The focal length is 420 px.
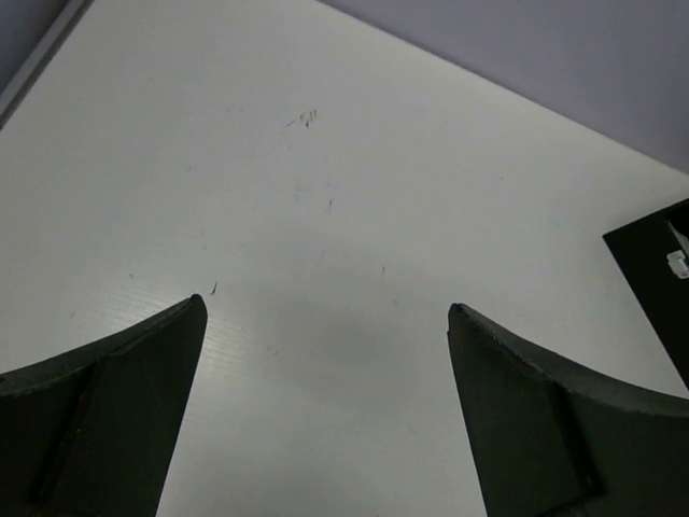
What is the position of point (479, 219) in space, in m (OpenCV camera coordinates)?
(0.157, -0.048, 0.482)

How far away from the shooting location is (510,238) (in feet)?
1.599

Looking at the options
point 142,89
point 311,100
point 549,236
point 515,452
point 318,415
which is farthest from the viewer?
point 549,236

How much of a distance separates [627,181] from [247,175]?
0.515 meters

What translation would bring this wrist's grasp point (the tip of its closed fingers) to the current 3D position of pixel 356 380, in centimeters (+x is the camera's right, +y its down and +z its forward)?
(1.9, 9.2, 23.8)

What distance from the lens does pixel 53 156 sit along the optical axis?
0.369 m

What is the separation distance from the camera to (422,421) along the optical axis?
1.293 feet

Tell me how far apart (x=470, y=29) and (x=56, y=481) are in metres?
0.575

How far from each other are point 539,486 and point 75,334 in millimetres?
356

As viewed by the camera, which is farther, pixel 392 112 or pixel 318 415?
pixel 392 112

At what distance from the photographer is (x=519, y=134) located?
544 mm

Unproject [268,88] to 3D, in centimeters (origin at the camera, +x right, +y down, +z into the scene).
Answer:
(-8.0, -18.6, 45.4)

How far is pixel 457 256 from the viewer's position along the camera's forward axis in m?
0.458

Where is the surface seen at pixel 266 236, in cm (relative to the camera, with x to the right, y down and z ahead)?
(-7.3, -2.4, 40.2)

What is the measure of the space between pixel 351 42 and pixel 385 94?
3.12 inches

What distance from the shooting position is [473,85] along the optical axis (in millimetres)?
546

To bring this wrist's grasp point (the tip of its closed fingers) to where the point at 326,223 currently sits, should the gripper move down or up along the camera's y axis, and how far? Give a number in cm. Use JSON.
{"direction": "up", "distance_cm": 5.6}

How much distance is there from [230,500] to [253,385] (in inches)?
3.51

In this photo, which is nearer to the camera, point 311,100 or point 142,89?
point 142,89

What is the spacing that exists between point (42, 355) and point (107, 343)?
11.35 inches

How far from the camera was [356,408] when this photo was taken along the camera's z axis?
380 millimetres

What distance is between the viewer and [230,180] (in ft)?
1.343

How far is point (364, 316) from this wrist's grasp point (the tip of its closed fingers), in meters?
0.262

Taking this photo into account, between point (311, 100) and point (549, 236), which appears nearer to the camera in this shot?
point (311, 100)

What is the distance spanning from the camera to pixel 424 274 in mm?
440

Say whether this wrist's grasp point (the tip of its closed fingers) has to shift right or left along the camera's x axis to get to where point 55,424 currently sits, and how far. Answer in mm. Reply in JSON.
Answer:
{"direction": "left", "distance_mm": 44}

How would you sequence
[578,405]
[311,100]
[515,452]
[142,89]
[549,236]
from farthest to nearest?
[549,236] > [311,100] > [142,89] > [515,452] > [578,405]
